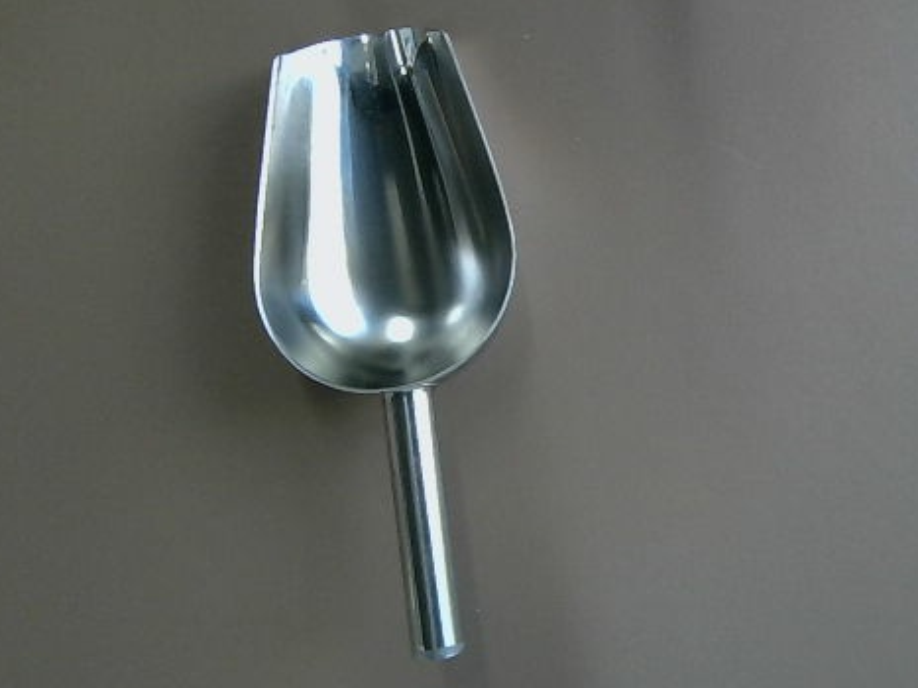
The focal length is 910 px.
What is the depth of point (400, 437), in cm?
32.5
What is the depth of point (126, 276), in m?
0.375
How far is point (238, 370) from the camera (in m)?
0.374
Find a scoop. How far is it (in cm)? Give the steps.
Position in the image: (384, 236)
Endpoints: (267, 331), (478, 348)
Size in pixels = √((478 − 267)² + (348 − 331)²) = 212 px
Physical size ≈ 7.7 cm
Distance from the camera = focal length × physical size / size in pixels = 910 × 7.7 / 212 = 33.1 cm
